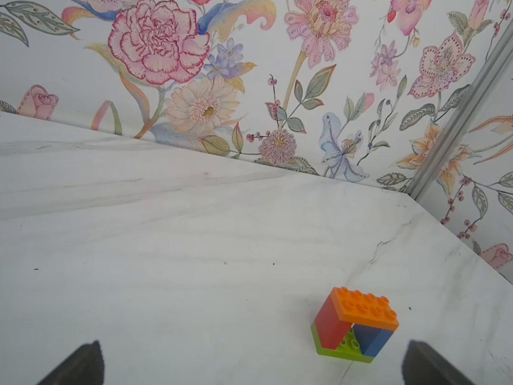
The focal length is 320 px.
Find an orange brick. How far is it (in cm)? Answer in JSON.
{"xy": [360, 308], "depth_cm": 30.2}
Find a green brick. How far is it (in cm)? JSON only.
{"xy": [348, 351], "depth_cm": 31.8}
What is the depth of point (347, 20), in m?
0.614
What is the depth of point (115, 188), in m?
0.418
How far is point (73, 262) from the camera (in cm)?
29.9
